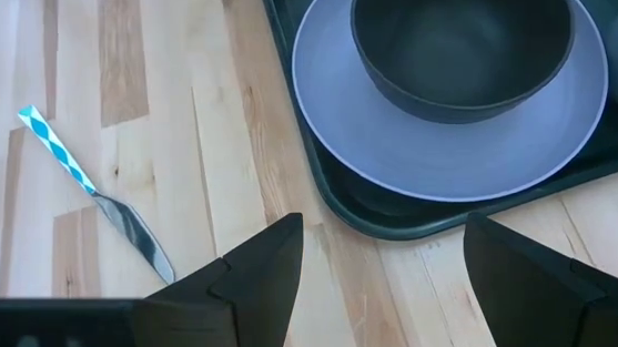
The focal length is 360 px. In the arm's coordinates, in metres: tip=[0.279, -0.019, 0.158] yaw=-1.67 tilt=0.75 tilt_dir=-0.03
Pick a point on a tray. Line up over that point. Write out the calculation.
Tray: pixel (393, 216)
Where the gripper would land: (377, 276)
Offset right in the image ≈ 0.013 m
Offset up in the image ≈ 0.042 m
Image right, in the arm's axes = (cos(yaw), sin(yaw)) = (cos(-1.67), sin(-1.67)) = (-0.099, -0.995)
Image up, in the arm's axes = (-sin(yaw), cos(yaw)) = (0.995, -0.099)
Move = offset right × image right + offset up × image up = 0.013 × (-0.099, -0.995) + 0.042 × (0.995, -0.099) = (0.041, -0.017) m
Target = tip + move = (0.279, -0.019) + (0.041, -0.017) = (0.320, -0.036) m
Distance to move = √(0.041² + (-0.017)²) = 0.044 m
Lined up before moving (within 0.02 m)? 0.044 ≥ 0.02, so no
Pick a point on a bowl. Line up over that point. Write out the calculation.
Bowl: pixel (462, 23)
Where the gripper would land: (377, 276)
Offset right in the image ≈ 0.076 m
Offset up in the image ≈ 0.198 m
Image right, in the arm's axes = (cos(yaw), sin(yaw)) = (cos(-1.67), sin(-1.67)) = (-0.099, -0.995)
Image up, in the arm's axes = (-sin(yaw), cos(yaw)) = (0.995, -0.099)
Move = offset right × image right + offset up × image up = 0.076 × (-0.099, -0.995) + 0.198 × (0.995, -0.099) = (0.189, -0.095) m
Target = tip + move = (0.279, -0.019) + (0.189, -0.095) = (0.468, -0.114) m
Distance to move = √(0.189² + (-0.095)²) = 0.212 m
Lined up before moving (within 0.02 m)? 0.212 ≥ 0.02, so no
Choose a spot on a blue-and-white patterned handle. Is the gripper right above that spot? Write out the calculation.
Blue-and-white patterned handle: pixel (30, 115)
Where the gripper would land: (377, 276)
Offset right in the image ≈ -0.311 m
Offset up in the image ≈ 0.140 m
Image right, in the arm's axes = (cos(yaw), sin(yaw)) = (cos(-1.67), sin(-1.67)) = (-0.099, -0.995)
Image up, in the arm's axes = (-sin(yaw), cos(yaw)) = (0.995, -0.099)
Move = offset right × image right + offset up × image up = -0.311 × (-0.099, -0.995) + 0.140 × (0.995, -0.099) = (0.170, 0.296) m
Target = tip + move = (0.279, -0.019) + (0.170, 0.296) = (0.449, 0.277) m
Distance to move = √(0.170² + 0.296²) = 0.341 m
Lined up (within 0.02 m)? 0.341 ≥ 0.02, so no
